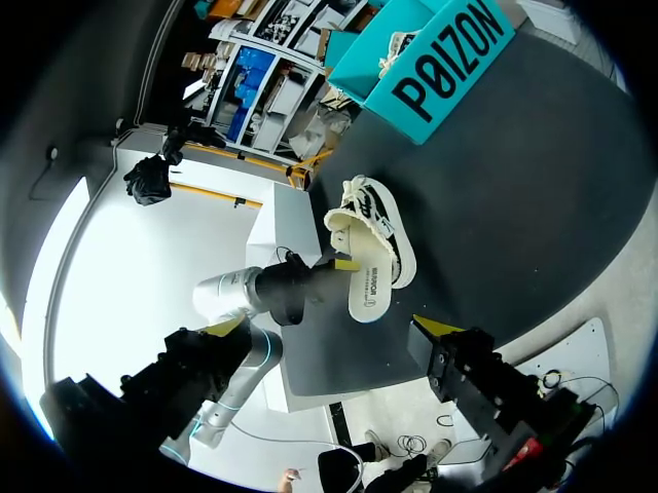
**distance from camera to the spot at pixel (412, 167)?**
0.39m

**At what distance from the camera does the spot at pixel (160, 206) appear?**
1.57m

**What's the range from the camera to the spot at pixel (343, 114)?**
1.61m

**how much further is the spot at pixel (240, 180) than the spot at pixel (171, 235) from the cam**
0.62m

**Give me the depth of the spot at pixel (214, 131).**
1.75m

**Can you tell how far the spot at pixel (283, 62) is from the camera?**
1.59m

